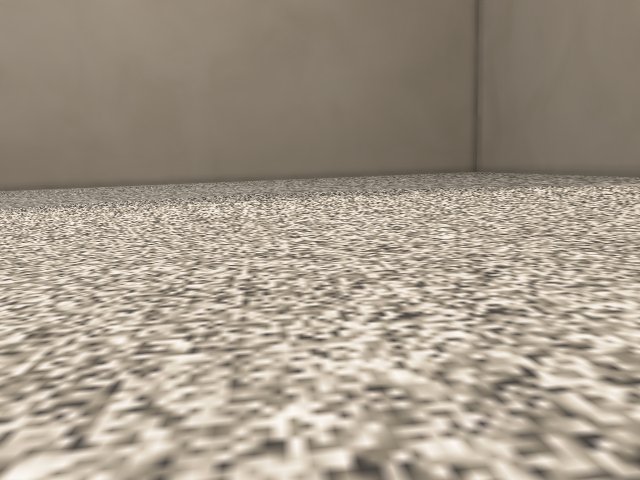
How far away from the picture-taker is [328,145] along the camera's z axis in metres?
2.157

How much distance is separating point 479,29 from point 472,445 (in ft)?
7.693

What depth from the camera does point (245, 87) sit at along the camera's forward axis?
2.080 m

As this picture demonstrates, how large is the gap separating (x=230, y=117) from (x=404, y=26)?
0.852 m

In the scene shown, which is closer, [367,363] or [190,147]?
[367,363]

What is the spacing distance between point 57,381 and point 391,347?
0.118 metres

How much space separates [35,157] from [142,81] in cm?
54.6

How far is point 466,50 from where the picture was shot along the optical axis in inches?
85.10

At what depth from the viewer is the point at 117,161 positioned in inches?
81.41

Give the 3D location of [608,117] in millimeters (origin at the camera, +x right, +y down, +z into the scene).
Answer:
(815, -346, 1377)

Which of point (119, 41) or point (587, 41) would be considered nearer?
point (587, 41)

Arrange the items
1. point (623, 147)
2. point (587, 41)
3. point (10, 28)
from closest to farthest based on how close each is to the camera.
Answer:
point (623, 147), point (587, 41), point (10, 28)

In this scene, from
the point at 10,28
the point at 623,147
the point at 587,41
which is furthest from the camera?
the point at 10,28

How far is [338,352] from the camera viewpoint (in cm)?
18.2

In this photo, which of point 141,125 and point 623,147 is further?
point 141,125

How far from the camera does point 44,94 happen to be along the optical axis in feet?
6.549

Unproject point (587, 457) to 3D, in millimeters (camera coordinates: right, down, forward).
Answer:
(62, 51, 114)

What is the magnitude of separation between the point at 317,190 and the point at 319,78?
3.433 ft

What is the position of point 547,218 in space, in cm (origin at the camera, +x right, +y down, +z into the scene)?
(25.0, -2.4, 53.6)

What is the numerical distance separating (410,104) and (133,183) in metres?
1.258

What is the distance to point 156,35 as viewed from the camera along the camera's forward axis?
2010 mm

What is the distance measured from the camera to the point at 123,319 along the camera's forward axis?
231 millimetres

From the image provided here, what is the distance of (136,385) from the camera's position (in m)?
0.160
